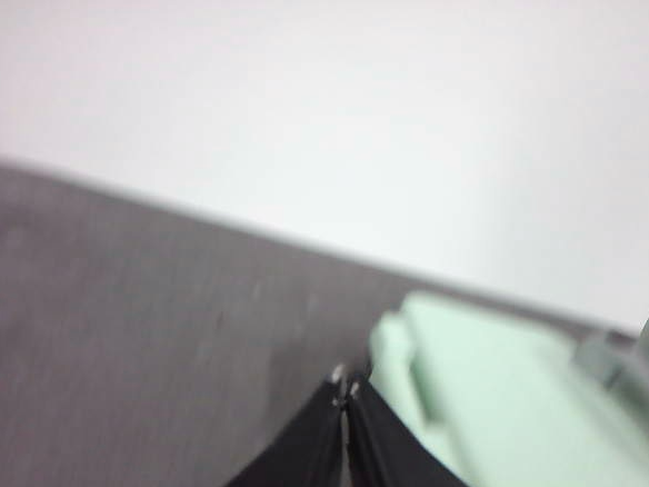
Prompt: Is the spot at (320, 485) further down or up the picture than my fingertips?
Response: The spot at (320, 485) is further down in the picture.

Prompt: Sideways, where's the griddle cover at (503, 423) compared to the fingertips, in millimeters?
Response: My estimate is 92 mm to the right.

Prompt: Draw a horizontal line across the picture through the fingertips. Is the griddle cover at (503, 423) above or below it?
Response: The griddle cover at (503, 423) appears below the fingertips in the picture.

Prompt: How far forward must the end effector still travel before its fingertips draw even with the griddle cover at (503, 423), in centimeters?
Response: Approximately 13.0 cm.

